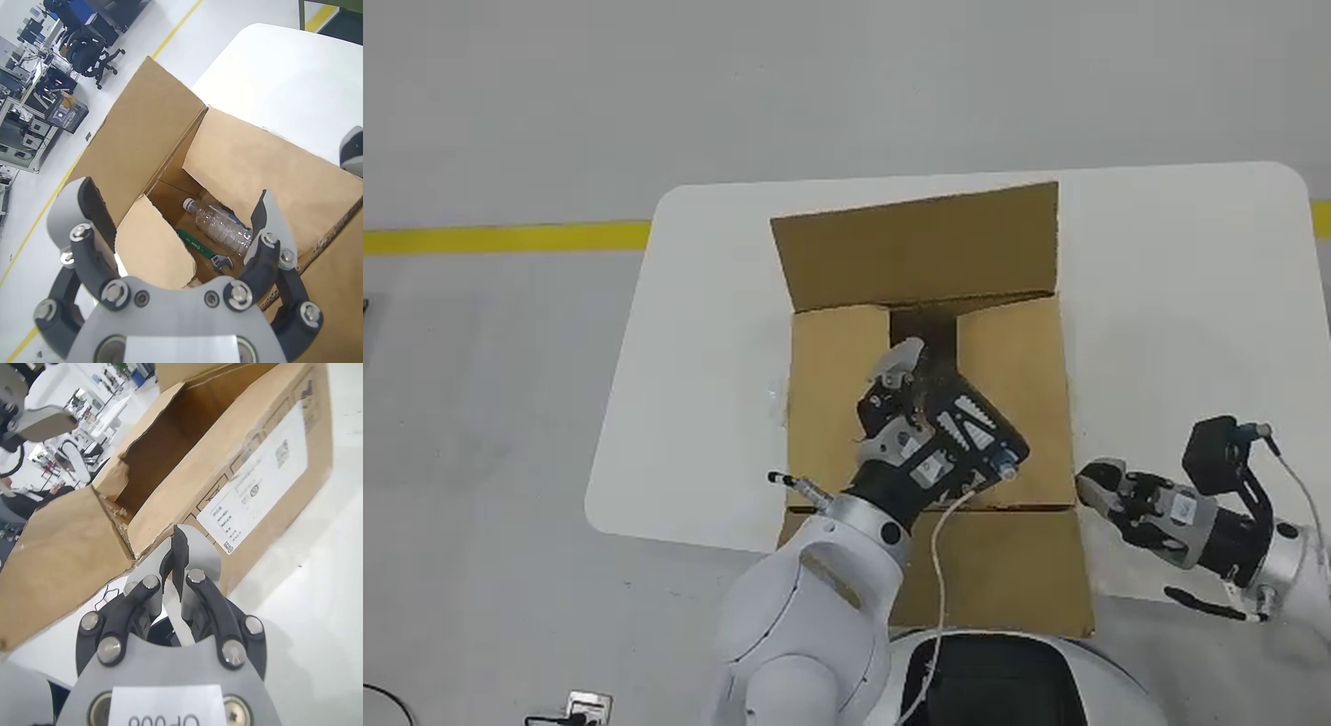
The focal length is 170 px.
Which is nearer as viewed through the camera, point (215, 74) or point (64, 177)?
point (215, 74)

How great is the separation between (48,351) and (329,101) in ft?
9.355

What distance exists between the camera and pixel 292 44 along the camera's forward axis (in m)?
0.401

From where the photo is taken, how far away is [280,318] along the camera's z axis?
0.225 feet

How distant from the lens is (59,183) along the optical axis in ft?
7.700

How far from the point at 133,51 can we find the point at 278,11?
1959 millimetres

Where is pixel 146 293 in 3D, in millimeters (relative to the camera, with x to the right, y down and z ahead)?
(-13, 42, 60)

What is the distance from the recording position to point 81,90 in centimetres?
303.8

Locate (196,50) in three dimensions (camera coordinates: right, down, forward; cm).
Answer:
(15.3, -131.4, 161.0)

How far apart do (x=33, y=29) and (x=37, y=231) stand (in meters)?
4.512

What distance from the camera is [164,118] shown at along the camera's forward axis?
0.913ft

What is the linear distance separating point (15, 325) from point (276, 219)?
363.7cm

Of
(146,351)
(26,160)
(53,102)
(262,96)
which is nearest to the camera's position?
(146,351)

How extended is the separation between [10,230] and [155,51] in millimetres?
4193

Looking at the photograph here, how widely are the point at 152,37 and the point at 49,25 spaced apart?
369.9 centimetres

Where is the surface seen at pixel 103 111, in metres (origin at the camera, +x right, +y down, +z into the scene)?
(-1.100, -0.998, 2.274)

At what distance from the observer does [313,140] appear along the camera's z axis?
32.4cm

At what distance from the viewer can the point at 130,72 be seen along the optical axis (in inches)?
86.36

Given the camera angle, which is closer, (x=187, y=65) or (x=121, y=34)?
(x=187, y=65)

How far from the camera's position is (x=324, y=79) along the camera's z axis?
0.341 meters

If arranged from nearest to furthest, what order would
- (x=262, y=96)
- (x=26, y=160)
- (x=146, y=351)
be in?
(x=146, y=351), (x=262, y=96), (x=26, y=160)

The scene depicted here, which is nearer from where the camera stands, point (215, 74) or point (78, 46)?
point (215, 74)

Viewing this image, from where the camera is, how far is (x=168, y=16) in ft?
7.074
